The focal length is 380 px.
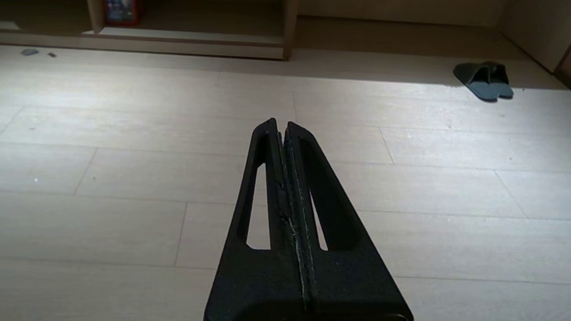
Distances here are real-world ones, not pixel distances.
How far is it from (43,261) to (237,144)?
60.2 cm

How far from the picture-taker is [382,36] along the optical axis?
1919 millimetres

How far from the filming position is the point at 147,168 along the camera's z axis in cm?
104.7

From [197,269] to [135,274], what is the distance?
0.13 meters

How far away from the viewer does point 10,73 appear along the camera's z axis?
132.9 centimetres

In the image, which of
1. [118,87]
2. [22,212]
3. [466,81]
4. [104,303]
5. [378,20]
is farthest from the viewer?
[378,20]

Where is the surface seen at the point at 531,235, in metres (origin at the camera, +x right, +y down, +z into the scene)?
(0.628, 0.192, 1.030)

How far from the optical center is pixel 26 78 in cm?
131.4

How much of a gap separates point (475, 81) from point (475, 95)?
0.09 meters

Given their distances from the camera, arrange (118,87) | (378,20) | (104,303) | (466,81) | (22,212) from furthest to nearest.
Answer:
1. (378,20)
2. (466,81)
3. (118,87)
4. (22,212)
5. (104,303)

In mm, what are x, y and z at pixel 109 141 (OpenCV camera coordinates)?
(-536, -57, 1113)

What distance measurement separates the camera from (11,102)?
1202 mm

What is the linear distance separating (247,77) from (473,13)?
136.7 centimetres

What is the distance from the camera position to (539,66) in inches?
71.51

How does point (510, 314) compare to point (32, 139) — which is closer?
point (510, 314)

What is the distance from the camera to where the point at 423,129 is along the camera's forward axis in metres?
1.34

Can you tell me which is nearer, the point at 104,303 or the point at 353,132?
the point at 104,303

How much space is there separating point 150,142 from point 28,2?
118.8 cm

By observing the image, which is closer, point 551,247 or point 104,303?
point 104,303

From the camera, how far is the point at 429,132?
1.33m

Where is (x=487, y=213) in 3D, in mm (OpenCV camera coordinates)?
(543, 143, 1075)

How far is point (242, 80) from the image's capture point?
4.823 ft

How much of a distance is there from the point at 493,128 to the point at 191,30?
1242 millimetres
